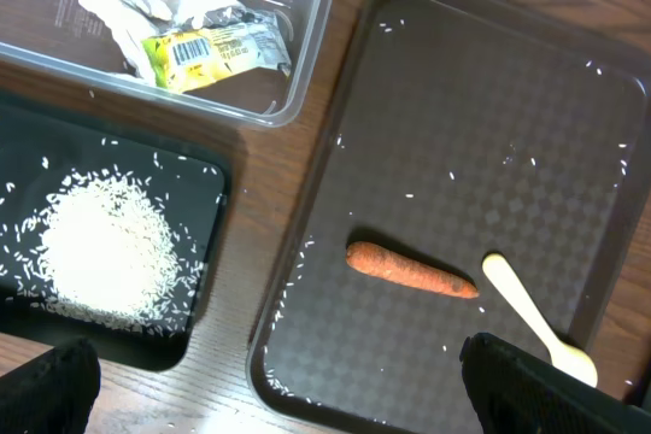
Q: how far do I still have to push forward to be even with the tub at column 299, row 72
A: About 29.5 cm.
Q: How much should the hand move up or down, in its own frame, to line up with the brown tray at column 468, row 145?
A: Down 2.5 cm.
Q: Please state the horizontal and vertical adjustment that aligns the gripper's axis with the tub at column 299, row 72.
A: Right 1.9 cm / up 3.5 cm.
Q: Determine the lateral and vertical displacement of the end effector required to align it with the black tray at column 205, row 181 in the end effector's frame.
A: Left 6.4 cm / down 5.2 cm.
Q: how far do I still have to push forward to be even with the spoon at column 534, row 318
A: About 21.1 cm.
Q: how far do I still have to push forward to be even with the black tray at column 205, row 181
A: About 25.5 cm.
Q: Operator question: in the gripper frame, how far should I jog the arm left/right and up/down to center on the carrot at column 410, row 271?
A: Right 11.6 cm / down 12.1 cm.
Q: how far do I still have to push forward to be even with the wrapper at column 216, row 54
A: About 24.4 cm.
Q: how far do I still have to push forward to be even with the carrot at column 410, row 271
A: About 21.5 cm.
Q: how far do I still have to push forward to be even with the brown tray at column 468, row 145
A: About 27.8 cm.
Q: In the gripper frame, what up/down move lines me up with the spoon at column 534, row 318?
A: Down 17.0 cm.
